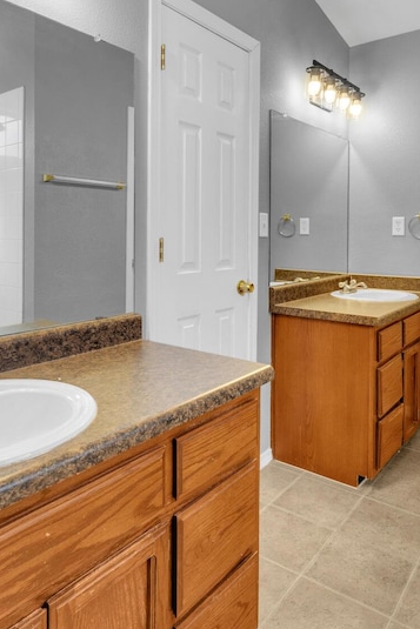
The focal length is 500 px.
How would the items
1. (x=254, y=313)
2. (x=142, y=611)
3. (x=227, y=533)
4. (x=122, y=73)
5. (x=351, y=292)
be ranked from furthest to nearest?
(x=351, y=292)
(x=254, y=313)
(x=122, y=73)
(x=227, y=533)
(x=142, y=611)

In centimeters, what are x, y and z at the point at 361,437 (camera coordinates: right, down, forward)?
(70, 55, 243)

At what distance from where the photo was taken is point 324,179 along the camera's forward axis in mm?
2991

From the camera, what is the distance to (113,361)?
56.7 inches

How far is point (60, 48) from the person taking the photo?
1.38 meters

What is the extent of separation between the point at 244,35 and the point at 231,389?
1.74m

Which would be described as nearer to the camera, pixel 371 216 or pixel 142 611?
pixel 142 611

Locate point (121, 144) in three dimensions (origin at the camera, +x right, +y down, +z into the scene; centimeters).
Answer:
(-30, -58, 163)

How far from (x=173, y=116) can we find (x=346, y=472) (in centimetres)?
181

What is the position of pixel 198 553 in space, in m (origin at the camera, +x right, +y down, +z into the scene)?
(-0.03, 0.52, 1.22)

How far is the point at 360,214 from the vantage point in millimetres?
3322

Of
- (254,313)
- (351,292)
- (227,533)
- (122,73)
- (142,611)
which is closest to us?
(142,611)

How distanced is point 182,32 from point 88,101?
2.03 feet

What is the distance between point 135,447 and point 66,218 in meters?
0.78

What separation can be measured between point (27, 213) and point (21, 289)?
214 mm

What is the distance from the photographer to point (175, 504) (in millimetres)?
1141

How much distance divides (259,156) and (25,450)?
6.20 ft

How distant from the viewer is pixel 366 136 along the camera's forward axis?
3.22 meters

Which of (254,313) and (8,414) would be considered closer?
(8,414)

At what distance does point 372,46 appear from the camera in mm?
3093

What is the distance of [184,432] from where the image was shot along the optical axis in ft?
3.72

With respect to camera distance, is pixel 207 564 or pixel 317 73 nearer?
pixel 207 564

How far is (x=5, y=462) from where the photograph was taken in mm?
809
